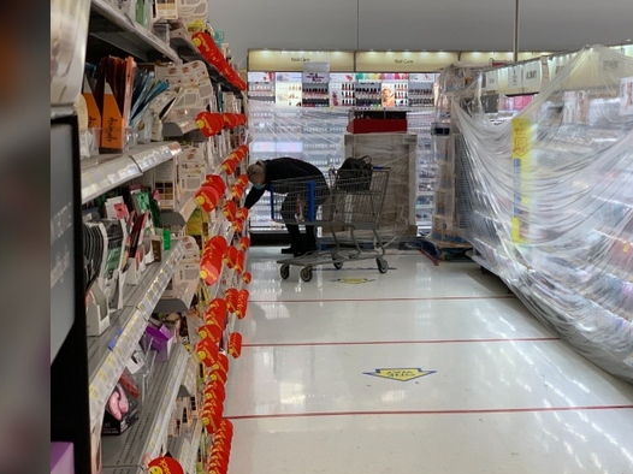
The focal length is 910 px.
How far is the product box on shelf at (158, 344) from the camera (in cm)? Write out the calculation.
Endpoints: (168, 329), (155, 359)
Physical size ≈ 10.0 cm
Size in the image = √((168 - 155)² + (359 - 329)²) = 33 px
Depth = focal length · physical size / size in the image = 910 · 10.0 / 33 = 275.8 cm
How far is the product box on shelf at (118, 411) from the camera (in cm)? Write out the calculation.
Endpoints: (120, 382), (113, 435)
Physical size ≈ 12.7 cm
Size in the image = √((120 - 113)² + (435 - 382)²) = 53 px
Depth = focal length · physical size / size in the image = 910 · 12.7 / 53 = 218.1 cm
